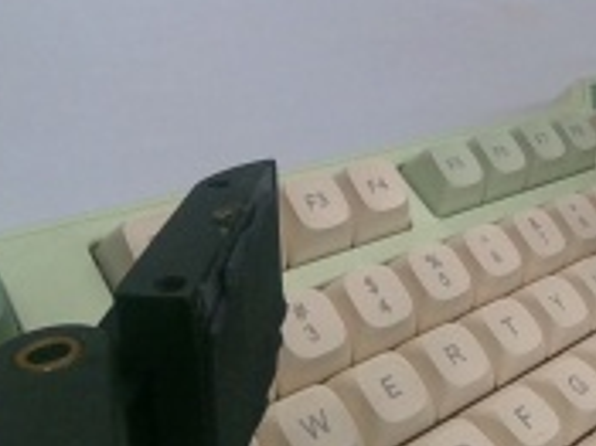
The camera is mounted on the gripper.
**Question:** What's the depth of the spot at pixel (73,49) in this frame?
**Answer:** Estimated at 25.4 cm.

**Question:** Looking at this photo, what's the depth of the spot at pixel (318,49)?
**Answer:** About 29.6 cm.

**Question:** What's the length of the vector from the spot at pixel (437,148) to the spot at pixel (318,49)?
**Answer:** Just about 11.4 cm.

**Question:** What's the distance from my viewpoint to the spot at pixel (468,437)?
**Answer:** Somewhere near 14.4 cm.

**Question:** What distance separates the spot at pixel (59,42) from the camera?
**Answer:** 25.5 cm from the camera.

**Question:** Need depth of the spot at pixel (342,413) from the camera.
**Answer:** 14.1 cm.

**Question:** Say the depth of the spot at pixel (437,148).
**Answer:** It's roughly 19.7 cm from the lens.

